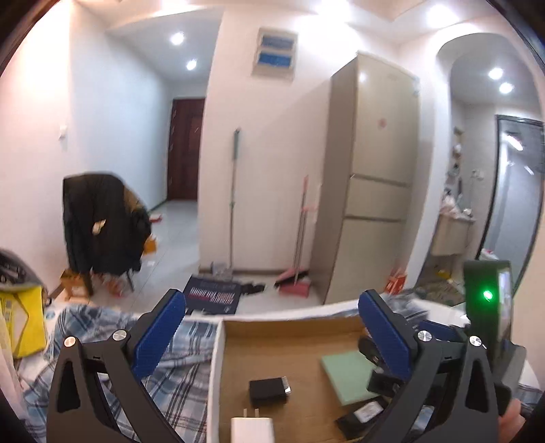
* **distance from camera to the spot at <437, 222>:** 146 centimetres.
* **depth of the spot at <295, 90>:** 134 centimetres.
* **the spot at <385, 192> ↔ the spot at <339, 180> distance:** 31 centimetres.
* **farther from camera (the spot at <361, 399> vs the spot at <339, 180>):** The spot at <339, 180>.
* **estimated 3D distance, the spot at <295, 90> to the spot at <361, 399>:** 173 centimetres.
